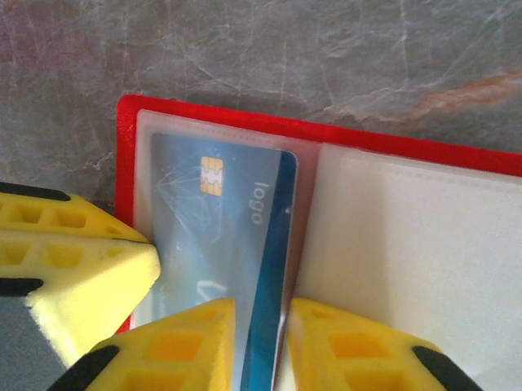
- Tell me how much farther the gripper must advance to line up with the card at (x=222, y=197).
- 15 millimeters.
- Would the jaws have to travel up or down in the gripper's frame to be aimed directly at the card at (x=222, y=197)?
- Up.
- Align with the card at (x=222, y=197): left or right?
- Left.
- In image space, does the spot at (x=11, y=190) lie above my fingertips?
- Yes.
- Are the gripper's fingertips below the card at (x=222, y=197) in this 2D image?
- Yes.
